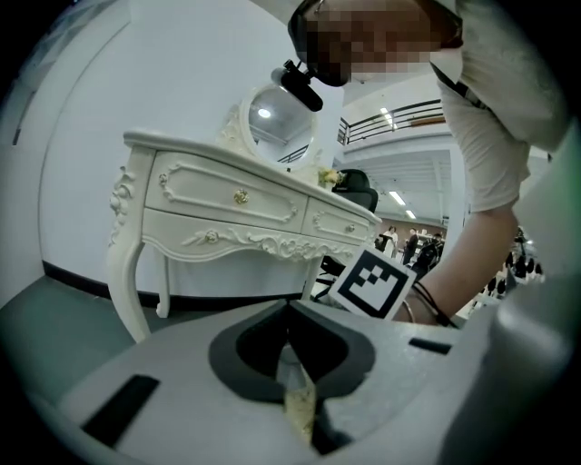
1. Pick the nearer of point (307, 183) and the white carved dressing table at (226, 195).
the white carved dressing table at (226, 195)
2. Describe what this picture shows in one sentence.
A wrist-view fisheye shot shows dark gripper jaws in front of an ornate white dressing table with a round mirror, with a person leaning in on the right and a large indoor space behind.
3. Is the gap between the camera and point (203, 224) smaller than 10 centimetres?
no
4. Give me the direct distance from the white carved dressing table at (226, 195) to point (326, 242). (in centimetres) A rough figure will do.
35 centimetres
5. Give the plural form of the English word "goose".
Geese
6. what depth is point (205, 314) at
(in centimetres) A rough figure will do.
66 centimetres
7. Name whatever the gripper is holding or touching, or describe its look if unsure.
A slim object, silvery and yellowish
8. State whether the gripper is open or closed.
Partly open, tips together
